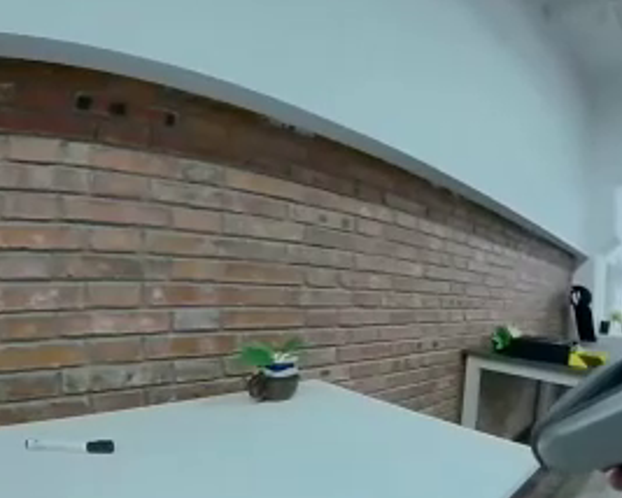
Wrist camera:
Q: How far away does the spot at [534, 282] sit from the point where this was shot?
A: 77.7 inches
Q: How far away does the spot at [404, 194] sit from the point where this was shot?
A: 50.6 inches
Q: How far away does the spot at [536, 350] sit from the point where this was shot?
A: 46.5 inches
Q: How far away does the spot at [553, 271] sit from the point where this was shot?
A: 86.6 inches
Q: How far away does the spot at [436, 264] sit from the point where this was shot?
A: 54.0 inches
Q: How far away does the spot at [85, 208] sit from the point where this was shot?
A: 28.9 inches
